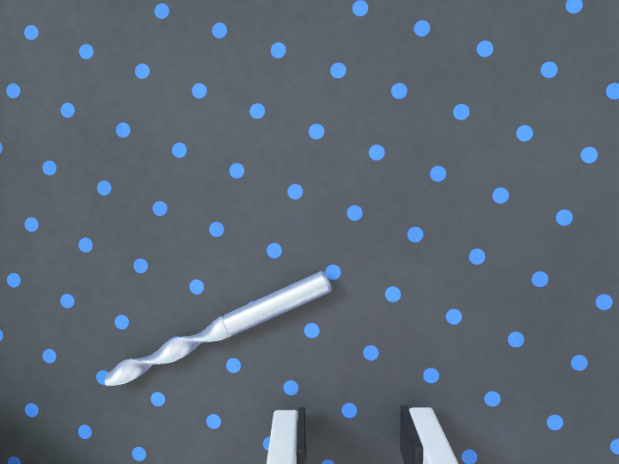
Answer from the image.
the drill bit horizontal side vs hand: left
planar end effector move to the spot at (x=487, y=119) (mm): 36 to the right, 84 up
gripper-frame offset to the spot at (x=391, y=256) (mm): 11 to the right, 47 up, 9 forward
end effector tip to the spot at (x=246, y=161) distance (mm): 80
